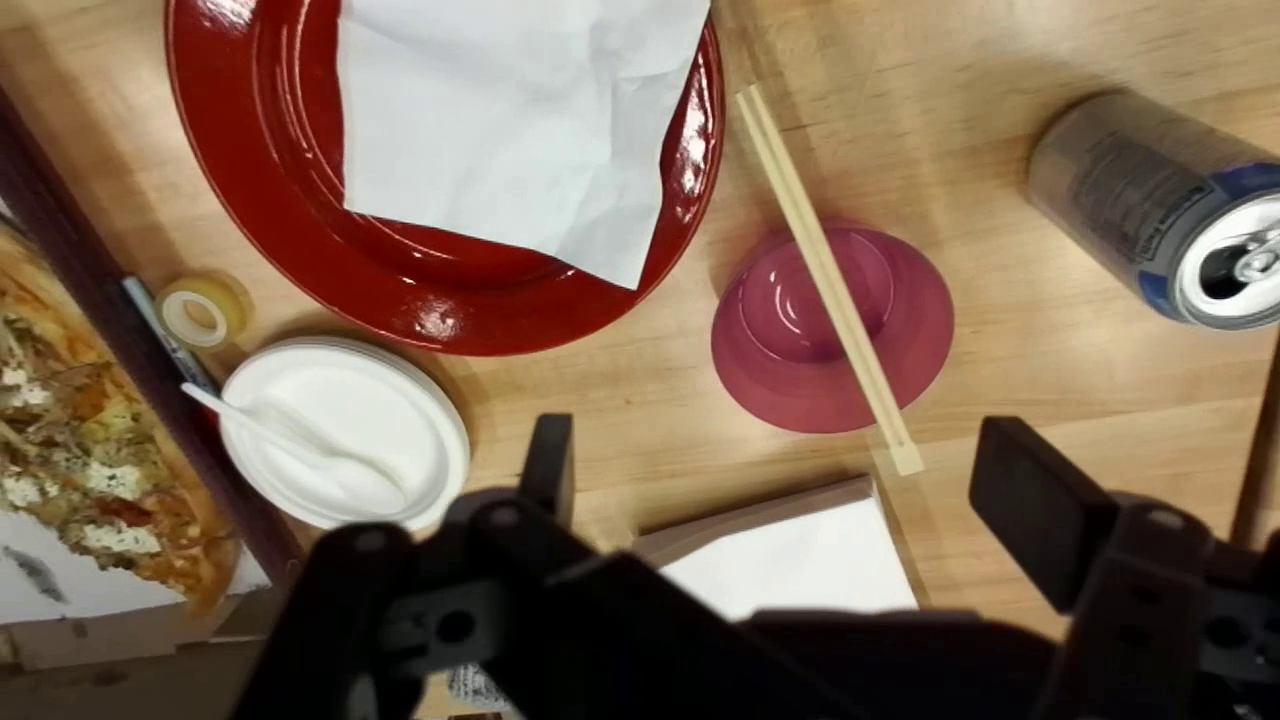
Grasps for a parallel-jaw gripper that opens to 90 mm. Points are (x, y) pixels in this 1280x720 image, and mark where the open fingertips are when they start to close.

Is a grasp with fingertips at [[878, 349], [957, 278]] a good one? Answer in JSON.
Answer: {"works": false, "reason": "finger_hits_object"}

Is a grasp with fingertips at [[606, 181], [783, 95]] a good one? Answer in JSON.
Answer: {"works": false, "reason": "off_balance"}

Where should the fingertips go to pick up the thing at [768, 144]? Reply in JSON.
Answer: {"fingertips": [[695, 339], [856, 270]]}

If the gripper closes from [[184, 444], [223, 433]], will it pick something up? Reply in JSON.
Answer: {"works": true}

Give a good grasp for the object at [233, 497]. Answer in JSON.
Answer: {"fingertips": [[172, 449], [244, 441]]}

